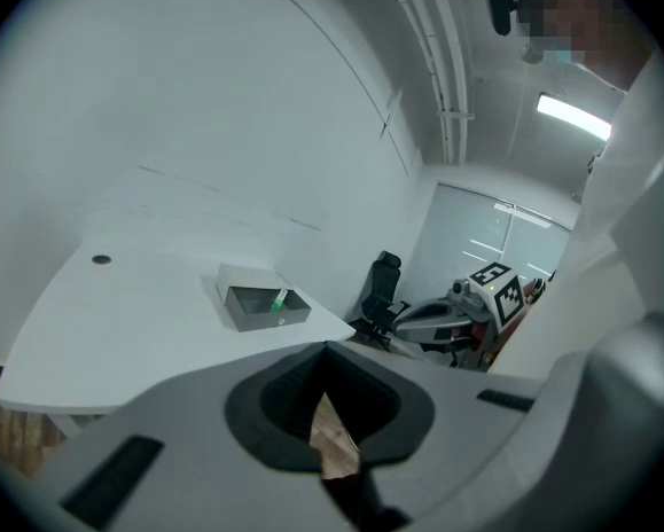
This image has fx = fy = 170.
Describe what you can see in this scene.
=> A white table stands against a pale wall in a bright room, with a small grey drawer or box on it holding a white and green item. Further back there is a dark office chair, a grey machine and a white cube with black square markers. Part of a grey and black gripper fills the bottom of the view.
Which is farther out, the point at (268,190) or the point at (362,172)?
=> The point at (362,172), by depth.
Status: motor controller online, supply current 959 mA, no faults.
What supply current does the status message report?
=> 959 mA
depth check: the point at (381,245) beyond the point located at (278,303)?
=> yes
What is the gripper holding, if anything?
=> Nothing that can be clearly seen
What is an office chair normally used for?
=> It is used for sitting on, usually at a desk.
